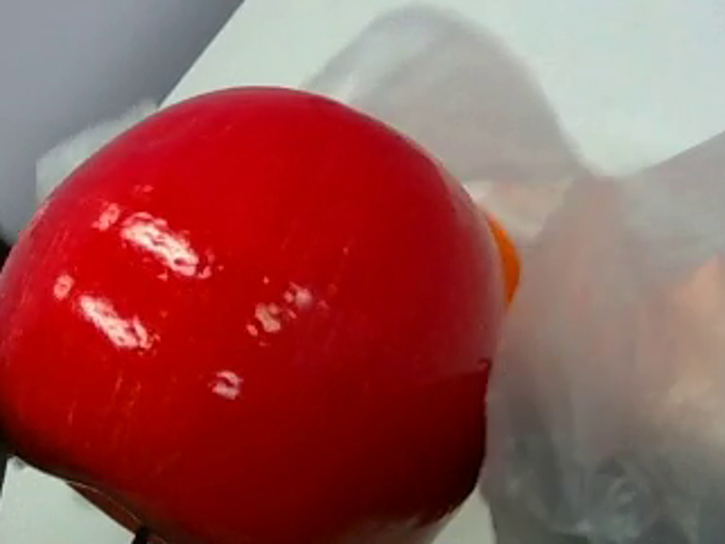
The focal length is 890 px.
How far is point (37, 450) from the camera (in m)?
0.113
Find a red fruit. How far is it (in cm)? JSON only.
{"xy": [245, 314], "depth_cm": 10.2}
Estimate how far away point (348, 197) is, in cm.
11.1
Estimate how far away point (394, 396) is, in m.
0.106
